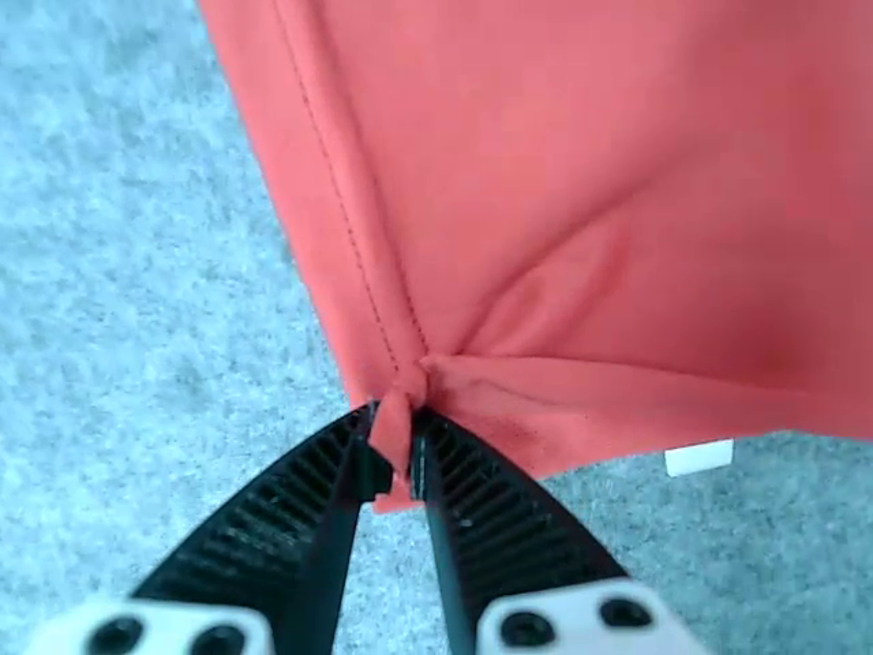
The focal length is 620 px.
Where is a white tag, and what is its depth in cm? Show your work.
Location: (699, 460)
Edges: (666, 464), (733, 452)
Span in the image = sqrt((733 - 666)^2 + (464 - 452)^2) = 68 px
Physical span: about 1.6 cm
Distance from the camera = focal length * physical span / span in the image = 620 * 1.6 / 68 = 14.6 cm
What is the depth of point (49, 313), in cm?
13.9
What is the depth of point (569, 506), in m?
0.154
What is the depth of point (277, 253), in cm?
13.3
